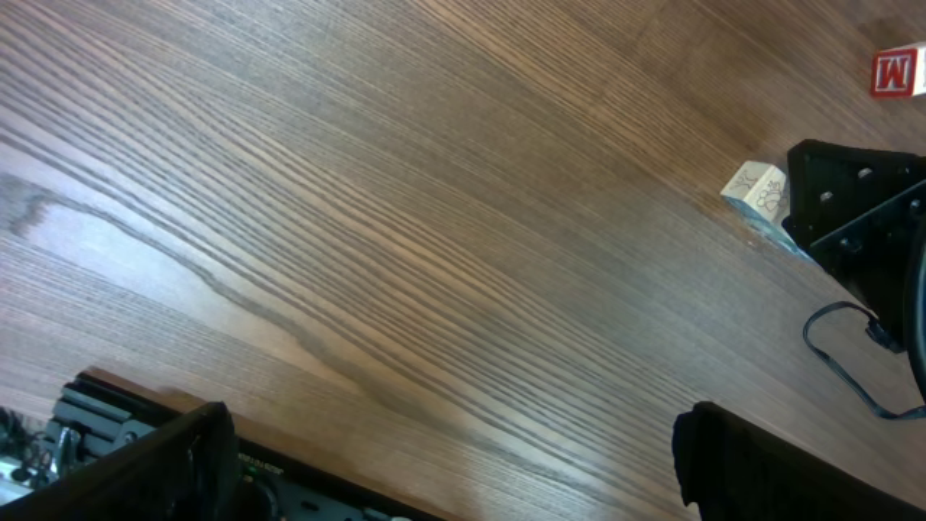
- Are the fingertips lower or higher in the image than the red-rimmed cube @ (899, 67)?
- The fingertips are lower in the image.
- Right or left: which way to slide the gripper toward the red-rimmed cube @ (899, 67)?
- Measured against the claw, the red-rimmed cube @ (899, 67) lies right.
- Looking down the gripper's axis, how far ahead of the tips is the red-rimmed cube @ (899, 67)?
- The axial distance from the jaws to the red-rimmed cube @ (899, 67) is 10.6 inches.
